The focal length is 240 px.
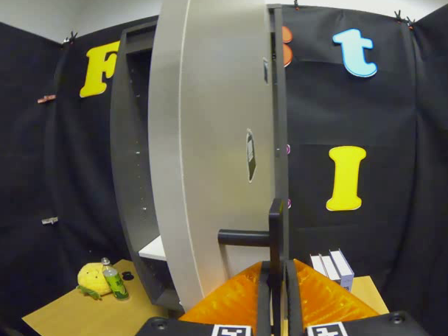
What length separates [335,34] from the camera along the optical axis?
0.756 metres

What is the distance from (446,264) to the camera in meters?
0.561

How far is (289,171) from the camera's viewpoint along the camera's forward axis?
0.871m

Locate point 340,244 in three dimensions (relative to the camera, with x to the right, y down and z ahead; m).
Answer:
(0.466, 0.374, 0.876)

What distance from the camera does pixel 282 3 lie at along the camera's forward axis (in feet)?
2.593

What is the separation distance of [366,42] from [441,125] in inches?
19.50

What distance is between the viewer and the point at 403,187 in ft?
2.592

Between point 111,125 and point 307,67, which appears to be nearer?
point 111,125

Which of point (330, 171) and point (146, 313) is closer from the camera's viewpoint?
point (146, 313)

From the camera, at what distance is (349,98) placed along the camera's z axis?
78.8 centimetres

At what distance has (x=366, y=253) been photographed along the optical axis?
85.8 cm

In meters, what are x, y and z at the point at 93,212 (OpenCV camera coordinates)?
(-0.606, 0.229, 0.969)

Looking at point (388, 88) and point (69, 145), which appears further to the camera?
point (69, 145)

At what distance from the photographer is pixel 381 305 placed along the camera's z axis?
1.690 feet

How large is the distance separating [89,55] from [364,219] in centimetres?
150.8

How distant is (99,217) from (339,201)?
102.0cm

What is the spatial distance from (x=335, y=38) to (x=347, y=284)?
982mm
